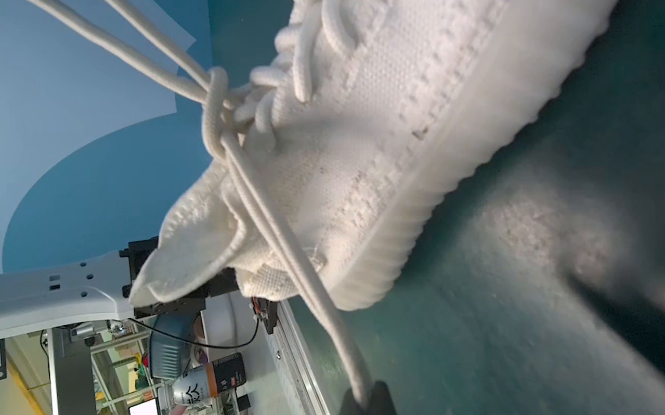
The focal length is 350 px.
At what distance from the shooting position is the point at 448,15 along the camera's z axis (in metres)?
0.07

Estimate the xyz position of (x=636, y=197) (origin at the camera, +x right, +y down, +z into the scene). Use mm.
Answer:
(70, -2, 75)

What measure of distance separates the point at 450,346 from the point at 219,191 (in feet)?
0.36

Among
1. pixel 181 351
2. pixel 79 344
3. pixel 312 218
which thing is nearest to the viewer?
pixel 312 218

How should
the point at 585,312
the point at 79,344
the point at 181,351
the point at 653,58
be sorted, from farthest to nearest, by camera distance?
the point at 79,344
the point at 181,351
the point at 585,312
the point at 653,58

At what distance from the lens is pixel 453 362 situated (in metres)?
0.14

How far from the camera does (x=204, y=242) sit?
137mm

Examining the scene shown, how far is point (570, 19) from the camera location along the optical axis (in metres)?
0.07

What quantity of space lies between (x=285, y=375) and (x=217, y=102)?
0.39 m

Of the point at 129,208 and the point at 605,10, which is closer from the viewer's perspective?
the point at 605,10

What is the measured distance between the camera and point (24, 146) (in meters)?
0.61

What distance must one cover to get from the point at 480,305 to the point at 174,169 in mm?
720

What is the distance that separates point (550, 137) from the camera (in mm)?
91

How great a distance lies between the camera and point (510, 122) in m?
0.09

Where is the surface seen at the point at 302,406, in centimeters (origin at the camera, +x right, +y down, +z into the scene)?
(-3.0, 20.1, 38.2)

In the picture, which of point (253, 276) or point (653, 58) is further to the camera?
point (253, 276)

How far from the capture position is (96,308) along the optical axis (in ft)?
1.32

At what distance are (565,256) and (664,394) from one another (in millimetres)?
35

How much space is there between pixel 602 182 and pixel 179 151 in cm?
73.9

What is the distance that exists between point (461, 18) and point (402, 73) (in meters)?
0.02

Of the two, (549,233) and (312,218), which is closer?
(549,233)

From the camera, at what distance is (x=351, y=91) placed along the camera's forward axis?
9.8 centimetres

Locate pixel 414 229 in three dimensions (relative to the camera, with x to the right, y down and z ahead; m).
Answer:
(0.030, 0.007, 0.123)
